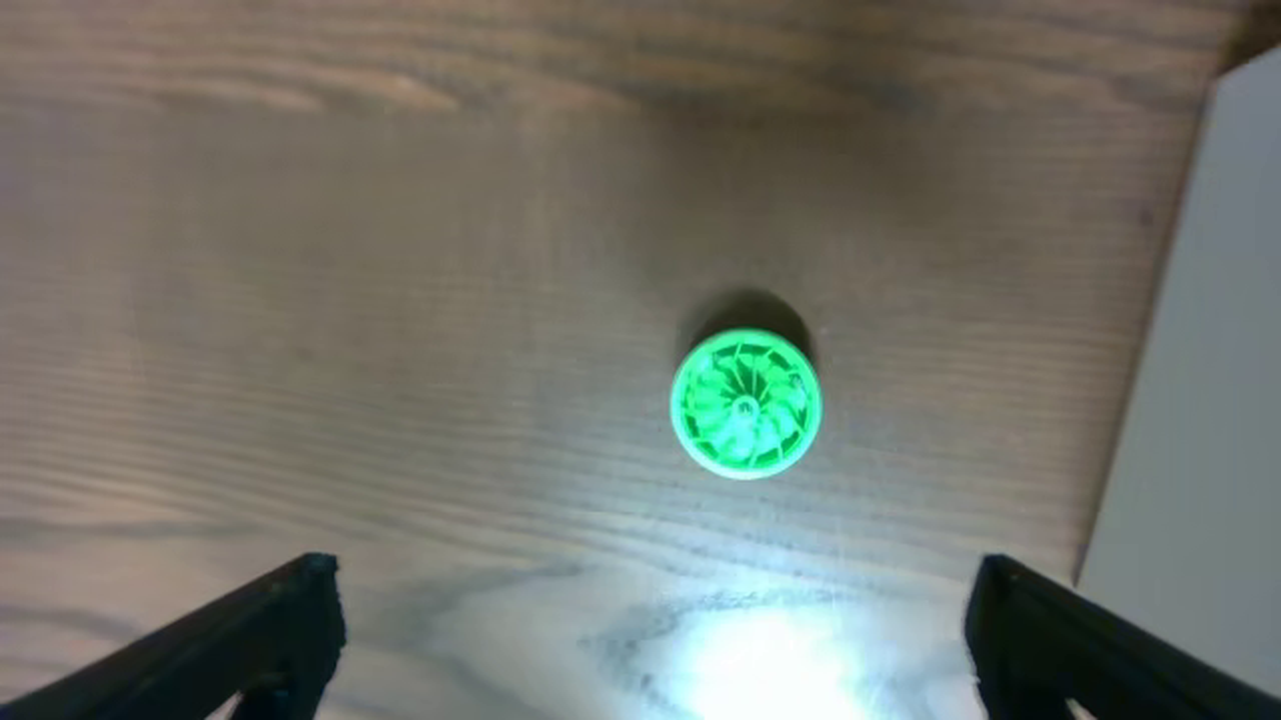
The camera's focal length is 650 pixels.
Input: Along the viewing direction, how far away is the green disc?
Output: 22.4 cm.
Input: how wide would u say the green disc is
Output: 5.2 cm.
